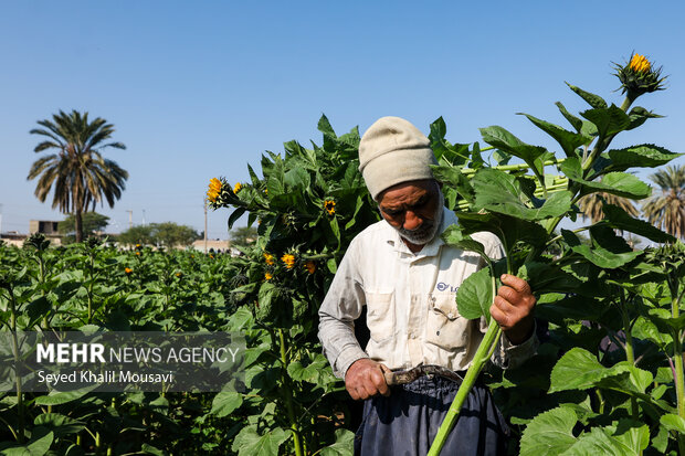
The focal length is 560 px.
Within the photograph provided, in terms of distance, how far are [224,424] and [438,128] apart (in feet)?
11.9

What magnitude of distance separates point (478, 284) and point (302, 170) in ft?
4.78

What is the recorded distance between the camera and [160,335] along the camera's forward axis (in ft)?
15.9

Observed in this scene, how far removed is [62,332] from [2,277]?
71 cm

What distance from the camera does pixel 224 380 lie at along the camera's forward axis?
19.9 ft

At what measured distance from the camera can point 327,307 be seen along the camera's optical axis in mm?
2246

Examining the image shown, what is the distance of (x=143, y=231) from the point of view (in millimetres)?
64500

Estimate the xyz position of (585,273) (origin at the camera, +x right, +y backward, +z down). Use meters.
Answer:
(0.66, -1.52, 0.12)

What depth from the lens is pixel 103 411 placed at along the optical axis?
3633 millimetres

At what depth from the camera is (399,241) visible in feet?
6.73

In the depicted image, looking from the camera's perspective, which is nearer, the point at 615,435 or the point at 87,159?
the point at 615,435

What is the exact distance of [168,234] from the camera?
65312 mm

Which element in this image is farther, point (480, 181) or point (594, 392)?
point (594, 392)

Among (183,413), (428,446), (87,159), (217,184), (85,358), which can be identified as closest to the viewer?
(428,446)

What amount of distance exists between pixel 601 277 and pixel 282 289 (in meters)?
1.67

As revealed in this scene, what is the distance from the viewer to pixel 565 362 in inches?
55.2

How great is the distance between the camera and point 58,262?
18.6 ft

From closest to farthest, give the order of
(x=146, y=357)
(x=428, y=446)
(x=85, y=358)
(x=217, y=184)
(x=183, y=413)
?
(x=428, y=446), (x=217, y=184), (x=85, y=358), (x=146, y=357), (x=183, y=413)

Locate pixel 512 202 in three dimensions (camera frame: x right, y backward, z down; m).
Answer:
(0.39, -1.29, -0.06)

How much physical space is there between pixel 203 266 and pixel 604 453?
1029 cm

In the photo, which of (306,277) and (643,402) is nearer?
(643,402)

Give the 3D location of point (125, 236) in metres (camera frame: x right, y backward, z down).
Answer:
(-24.73, -63.34, 1.01)

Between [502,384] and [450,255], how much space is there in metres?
0.51
